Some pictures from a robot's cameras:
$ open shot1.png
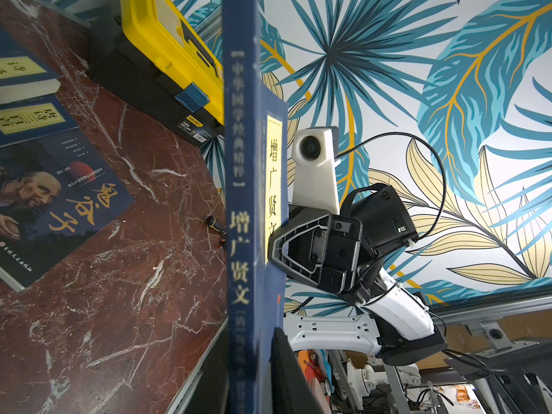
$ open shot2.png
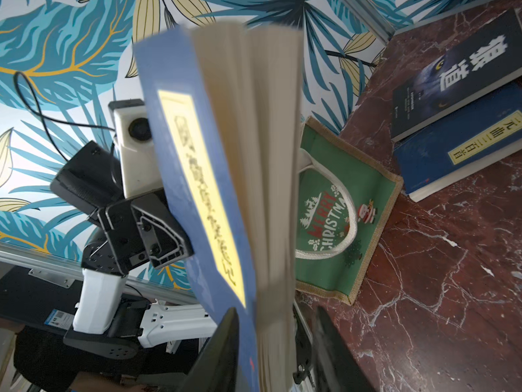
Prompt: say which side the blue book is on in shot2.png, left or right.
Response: right

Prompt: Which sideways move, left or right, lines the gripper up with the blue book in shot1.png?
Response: left

